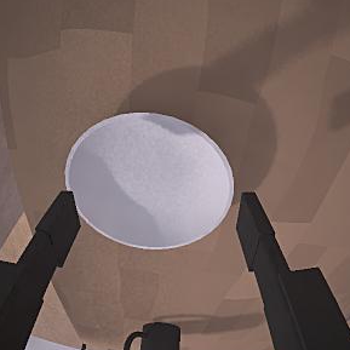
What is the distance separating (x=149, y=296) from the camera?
1.009ft

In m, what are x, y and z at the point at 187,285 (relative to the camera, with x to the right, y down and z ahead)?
(0.015, 0.135, 0.288)

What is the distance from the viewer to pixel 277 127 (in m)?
0.17

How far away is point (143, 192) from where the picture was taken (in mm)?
201

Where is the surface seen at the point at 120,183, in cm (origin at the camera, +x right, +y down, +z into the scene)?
(-4.3, 0.7, 19.6)

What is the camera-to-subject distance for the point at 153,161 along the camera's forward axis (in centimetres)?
18.4

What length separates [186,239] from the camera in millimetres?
202

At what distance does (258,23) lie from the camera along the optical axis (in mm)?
129

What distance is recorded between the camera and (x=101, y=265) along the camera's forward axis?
271 millimetres

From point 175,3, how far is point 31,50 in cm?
10.3

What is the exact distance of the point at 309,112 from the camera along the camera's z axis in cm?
16.1
